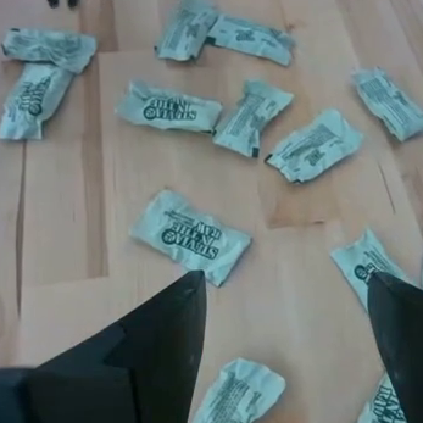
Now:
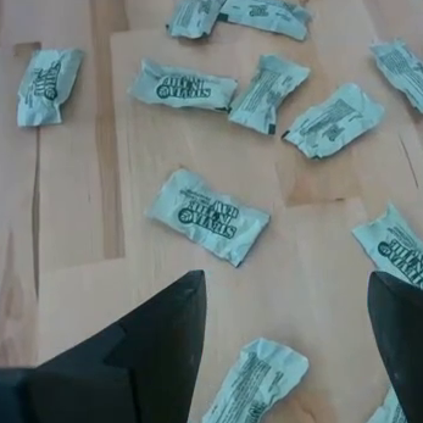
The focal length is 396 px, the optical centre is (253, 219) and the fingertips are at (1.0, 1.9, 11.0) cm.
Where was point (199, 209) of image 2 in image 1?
[182, 230]
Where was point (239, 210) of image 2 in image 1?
[222, 231]
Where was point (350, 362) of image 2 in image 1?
[327, 382]
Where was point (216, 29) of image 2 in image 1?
[203, 52]
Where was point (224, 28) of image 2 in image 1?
[212, 51]
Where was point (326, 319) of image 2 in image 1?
[304, 340]
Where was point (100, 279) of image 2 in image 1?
[83, 298]
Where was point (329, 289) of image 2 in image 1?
[308, 310]
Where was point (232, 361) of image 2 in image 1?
[211, 381]
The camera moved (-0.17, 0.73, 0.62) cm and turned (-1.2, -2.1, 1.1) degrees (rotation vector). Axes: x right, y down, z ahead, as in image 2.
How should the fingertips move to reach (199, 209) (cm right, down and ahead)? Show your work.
Match in image 1: (182, 230)
Lens distortion: small
Without the rotation = (182, 230) rotated by (1.2, 2.1, -1.1) degrees = (197, 223)
Parallax in y = 223 - 209 = 14 px
Pixels from centre = 223 - 219 = 4 px
Depth = (focal length * move down - pixels from centre * move ahead) / parallax = (396 * 0.73 - 4 * 0.62) / 14 = (289.08 - 2.48) / 14 = 286.6 / 14 = 20.5 cm
Right of the camera = (x - centre x) * depth / focal length = (199 - 253) * 20.5 / 396 = -2.8 cm
Down from the camera = (y - centre y) * depth / focal length = (209 - 219) * 20.5 / 396 = -0.5 cm
From the fingertips = (right, down, depth) - fingertips = (-2.8, -0.5, 20.5) - (1.0, 1.9, 11.0) = (-3.8, -2.4, 9.5) cm
Would the fingertips close on that exact spot? no
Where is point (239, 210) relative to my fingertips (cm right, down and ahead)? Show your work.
Match in image 1: (222, 231)
Lens distortion: small
Without the rotation = (222, 231) rotated by (1.2, 2.1, -1.1) degrees = (237, 223)
Parallax in y = 223 - 210 = 13 px
Pixels from centre = 223 - 219 = 4 px
Depth = (focal length * move down - pixels from centre * move ahead) / parallax = (396 * 0.73 - 4 * 0.62) / 13 = (289.08 - 2.48) / 13 = 286.6 / 13 = 22.0 cm
Right of the camera = (x - centre x) * depth / focal length = (239 - 253) * 22.0 / 396 = -0.8 cm
Down from the camera = (y - centre y) * depth / focal length = (210 - 219) * 22.0 / 396 = -0.5 cm
From the fingertips = (right, down, depth) - fingertips = (-0.8, -0.5, 22.0) - (1.0, 1.9, 11.0) = (-1.8, -2.4, 11.0) cm
Would the fingertips close on that exact spot? no
